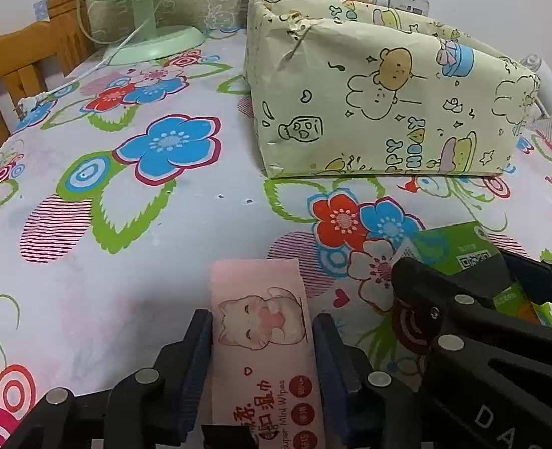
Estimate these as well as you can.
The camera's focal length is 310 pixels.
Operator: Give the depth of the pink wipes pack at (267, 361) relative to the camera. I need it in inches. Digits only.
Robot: 4.2
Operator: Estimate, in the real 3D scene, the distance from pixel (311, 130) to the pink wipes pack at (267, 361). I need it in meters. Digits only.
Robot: 0.116
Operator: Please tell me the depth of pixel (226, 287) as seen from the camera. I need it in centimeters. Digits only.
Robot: 12.8
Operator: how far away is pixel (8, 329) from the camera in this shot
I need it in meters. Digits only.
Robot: 0.110
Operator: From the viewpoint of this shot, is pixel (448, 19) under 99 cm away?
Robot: yes
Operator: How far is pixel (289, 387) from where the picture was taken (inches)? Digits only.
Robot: 3.9
